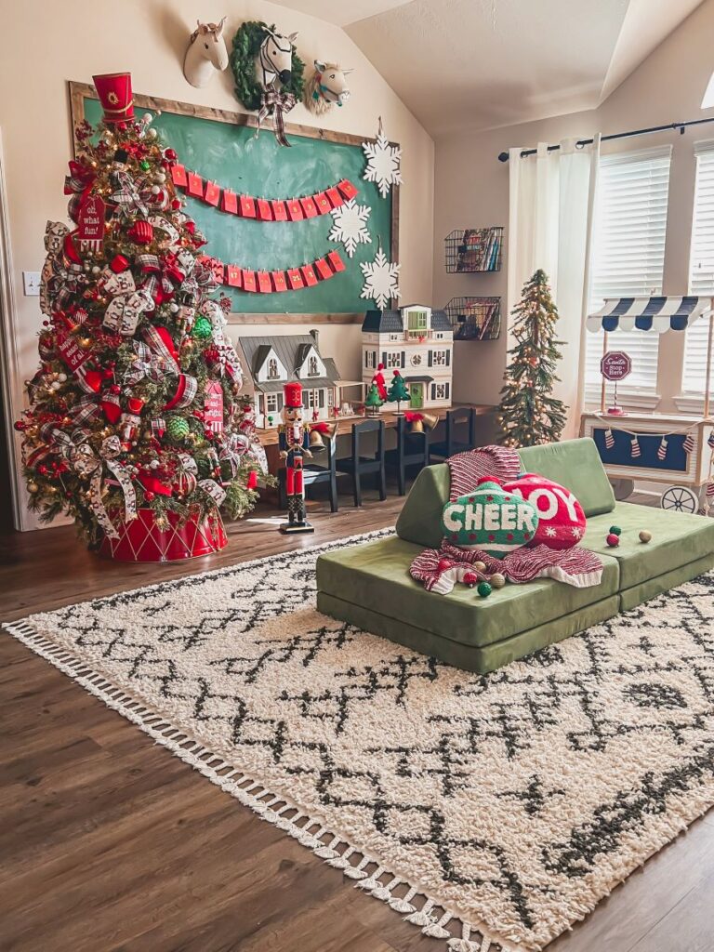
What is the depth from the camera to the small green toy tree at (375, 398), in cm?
594.5
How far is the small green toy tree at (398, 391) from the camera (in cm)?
607.0
